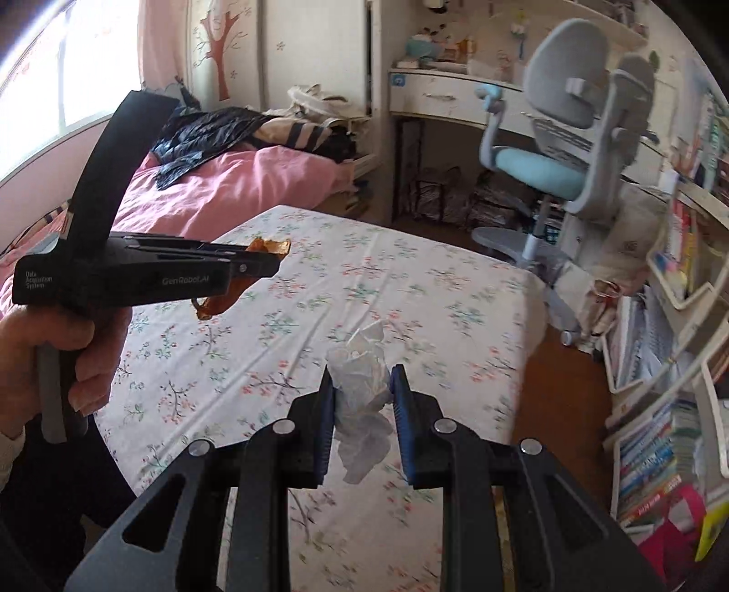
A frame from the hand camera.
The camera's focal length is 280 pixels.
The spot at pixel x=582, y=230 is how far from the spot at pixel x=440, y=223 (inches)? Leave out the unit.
29.1
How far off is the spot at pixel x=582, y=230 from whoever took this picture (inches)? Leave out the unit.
30.0
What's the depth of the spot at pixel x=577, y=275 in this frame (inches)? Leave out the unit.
27.1
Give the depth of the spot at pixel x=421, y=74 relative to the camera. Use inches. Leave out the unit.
31.2
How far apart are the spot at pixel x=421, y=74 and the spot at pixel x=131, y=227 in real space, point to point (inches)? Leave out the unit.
42.5
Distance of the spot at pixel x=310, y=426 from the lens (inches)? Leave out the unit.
3.2
